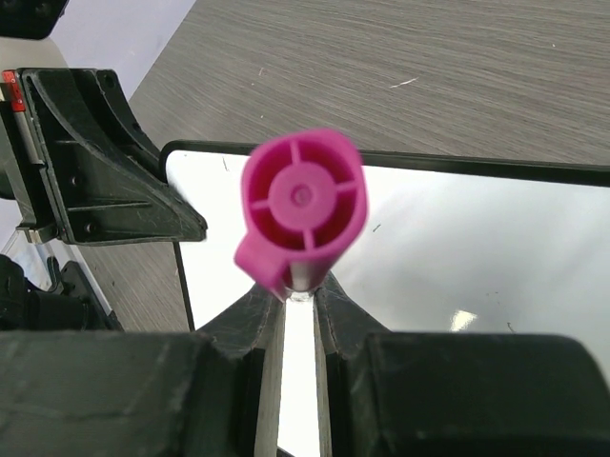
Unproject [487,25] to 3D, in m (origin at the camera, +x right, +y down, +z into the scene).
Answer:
(0.151, -0.170, 0.309)

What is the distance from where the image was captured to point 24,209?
217mm

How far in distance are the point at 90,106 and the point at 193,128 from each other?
0.252 metres

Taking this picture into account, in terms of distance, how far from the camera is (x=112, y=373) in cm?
3.2

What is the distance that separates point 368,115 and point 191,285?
0.703 feet

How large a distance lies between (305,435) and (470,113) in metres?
0.268

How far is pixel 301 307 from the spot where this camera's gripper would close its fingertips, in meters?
0.065

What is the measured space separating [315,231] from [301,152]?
1.3cm

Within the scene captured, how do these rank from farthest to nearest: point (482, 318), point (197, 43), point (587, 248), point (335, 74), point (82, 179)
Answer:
1. point (197, 43)
2. point (335, 74)
3. point (82, 179)
4. point (482, 318)
5. point (587, 248)

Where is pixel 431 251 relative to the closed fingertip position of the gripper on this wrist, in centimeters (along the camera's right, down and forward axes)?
(5.3, -0.8, 0.1)

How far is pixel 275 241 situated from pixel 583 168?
0.324 feet

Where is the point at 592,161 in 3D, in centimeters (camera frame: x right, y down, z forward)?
(18.6, -4.3, 24.0)

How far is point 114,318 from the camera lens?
1.429ft

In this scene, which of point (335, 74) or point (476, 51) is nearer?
point (476, 51)

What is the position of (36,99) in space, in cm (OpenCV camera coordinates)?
(-14.4, -6.9, 19.7)

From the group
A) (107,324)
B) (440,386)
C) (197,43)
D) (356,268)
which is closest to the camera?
(440,386)

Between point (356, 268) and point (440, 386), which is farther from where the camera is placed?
point (356, 268)

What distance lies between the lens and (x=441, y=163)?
134 millimetres

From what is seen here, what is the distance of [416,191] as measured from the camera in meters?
0.146

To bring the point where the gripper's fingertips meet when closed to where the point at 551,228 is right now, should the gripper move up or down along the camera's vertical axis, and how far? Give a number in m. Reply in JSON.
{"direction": "up", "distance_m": 0.018}

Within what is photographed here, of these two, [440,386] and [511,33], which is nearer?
[440,386]

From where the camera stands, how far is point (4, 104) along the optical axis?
19.8 centimetres

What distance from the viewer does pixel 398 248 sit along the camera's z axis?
159mm

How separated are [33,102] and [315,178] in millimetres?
206

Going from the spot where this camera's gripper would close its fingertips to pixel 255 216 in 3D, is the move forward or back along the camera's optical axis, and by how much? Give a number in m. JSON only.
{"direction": "back", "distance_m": 0.087}

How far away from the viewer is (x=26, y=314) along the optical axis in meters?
0.377

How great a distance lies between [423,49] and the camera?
333mm
